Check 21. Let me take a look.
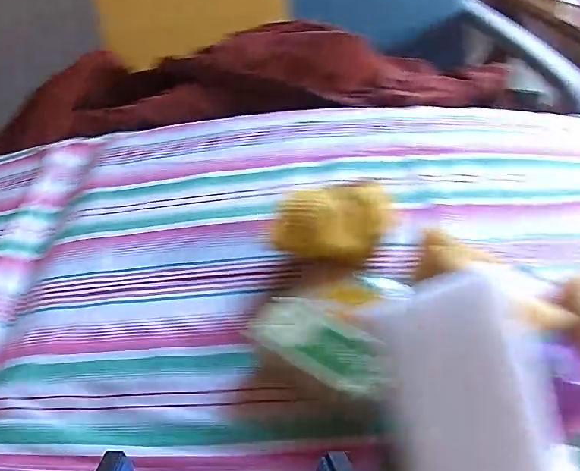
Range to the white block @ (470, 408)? Roughly 0.147 m.
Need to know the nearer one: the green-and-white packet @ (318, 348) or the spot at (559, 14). The green-and-white packet @ (318, 348).
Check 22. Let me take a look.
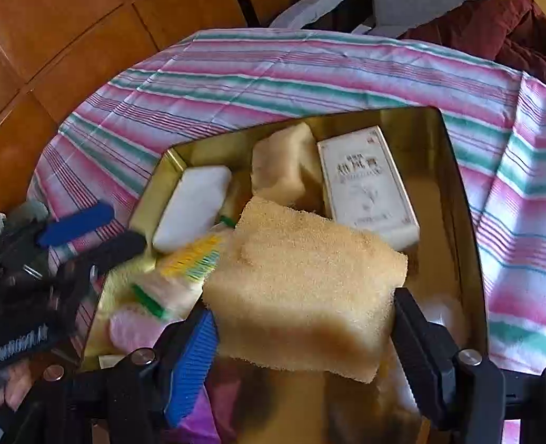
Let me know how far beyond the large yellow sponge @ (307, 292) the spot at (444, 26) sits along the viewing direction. Roughly 0.299 m.
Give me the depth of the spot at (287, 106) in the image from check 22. Roughly 0.384 m.
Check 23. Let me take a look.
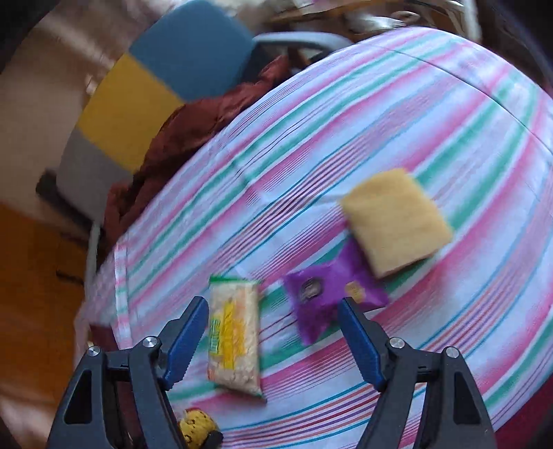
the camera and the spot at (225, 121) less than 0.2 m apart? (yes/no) No.
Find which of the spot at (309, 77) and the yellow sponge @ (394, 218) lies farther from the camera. The spot at (309, 77).
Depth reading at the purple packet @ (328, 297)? Roughly 0.126 m.
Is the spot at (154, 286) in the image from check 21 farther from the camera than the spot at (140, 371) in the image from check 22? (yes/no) Yes.
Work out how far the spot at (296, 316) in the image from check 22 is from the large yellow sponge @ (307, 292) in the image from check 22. Roughly 0.009 m.
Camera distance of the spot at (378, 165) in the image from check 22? Roughly 0.216 m.
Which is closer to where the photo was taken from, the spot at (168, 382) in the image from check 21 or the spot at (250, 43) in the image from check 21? The spot at (168, 382) in the image from check 21.
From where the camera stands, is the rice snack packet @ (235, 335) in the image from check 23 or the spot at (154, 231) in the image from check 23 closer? The rice snack packet @ (235, 335) in the image from check 23.
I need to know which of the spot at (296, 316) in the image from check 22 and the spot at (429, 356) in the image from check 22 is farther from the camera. The spot at (296, 316) in the image from check 22.
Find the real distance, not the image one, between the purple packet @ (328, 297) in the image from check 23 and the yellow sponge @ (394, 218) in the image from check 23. Roughly 0.064 m.
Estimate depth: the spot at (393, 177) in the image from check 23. Roughly 0.121 m.
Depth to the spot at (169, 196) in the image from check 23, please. Roughly 0.333 m.
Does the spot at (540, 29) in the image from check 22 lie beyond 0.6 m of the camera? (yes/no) No.
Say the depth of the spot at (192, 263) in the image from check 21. Roughly 0.313 m.
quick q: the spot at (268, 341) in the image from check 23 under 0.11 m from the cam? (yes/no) No.
